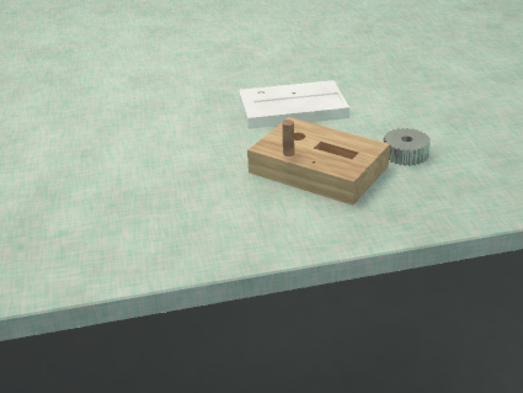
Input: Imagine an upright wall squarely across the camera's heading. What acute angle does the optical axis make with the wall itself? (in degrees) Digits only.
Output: 56
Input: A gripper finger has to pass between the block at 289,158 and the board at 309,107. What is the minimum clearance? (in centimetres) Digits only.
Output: 4
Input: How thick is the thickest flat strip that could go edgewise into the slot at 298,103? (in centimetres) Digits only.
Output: 4
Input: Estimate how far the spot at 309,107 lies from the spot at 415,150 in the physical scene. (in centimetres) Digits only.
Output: 19
